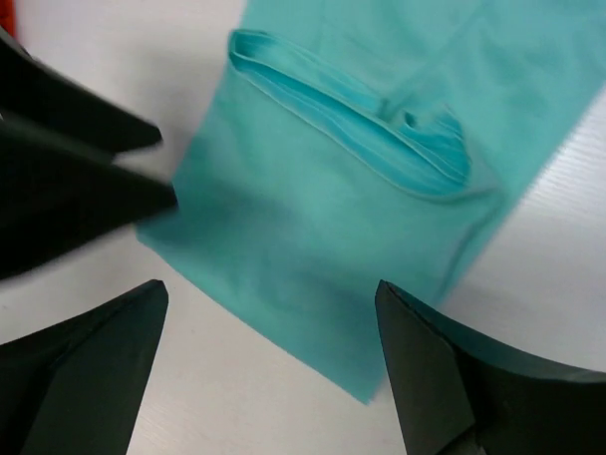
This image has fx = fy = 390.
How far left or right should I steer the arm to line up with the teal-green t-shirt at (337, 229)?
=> I'd say 4.1 centimetres right.
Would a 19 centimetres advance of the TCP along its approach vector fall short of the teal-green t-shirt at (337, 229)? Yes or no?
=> No
